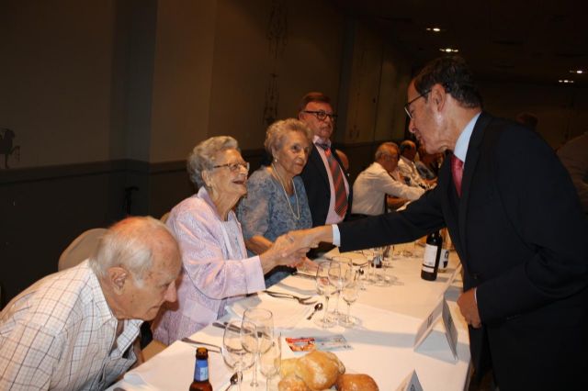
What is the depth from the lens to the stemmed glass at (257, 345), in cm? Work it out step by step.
Edge pixels: (256, 307), (256, 390)
Physical size parallel to the image plane ~ 24.5 cm
Size in pixels = 390 - 307 = 83 px
Focal length ~ 480 px
Depth = focal length * physical size / size in pixels = 480 * 24.5 / 83 = 141.7 cm
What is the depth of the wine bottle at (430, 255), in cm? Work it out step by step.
Edge pixels: (436, 230), (427, 280)
Physical size parallel to the image plane ~ 28.5 cm
Size in pixels = sqrt((436 - 427)**2 + (280 - 230)**2) = 51 px
Depth = focal length * physical size / size in pixels = 480 * 28.5 / 51 = 268.2 cm
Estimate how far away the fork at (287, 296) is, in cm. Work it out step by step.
Edge pixels: (263, 292), (317, 301)
Physical size parallel to the image plane ~ 25.2 cm
Size in pixels = sqrt((317 - 263)**2 + (301 - 292)**2) = 55 px
Depth = focal length * physical size / size in pixels = 480 * 25.2 / 55 = 219.9 cm
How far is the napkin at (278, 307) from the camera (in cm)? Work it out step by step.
Edge pixels: (232, 303), (306, 320)
Physical size parallel to the image plane ~ 32.8 cm
Size in pixels = sqrt((306 - 232)**2 + (320 - 303)**2) = 76 px
Depth = focal length * physical size / size in pixels = 480 * 32.8 / 76 = 207.2 cm
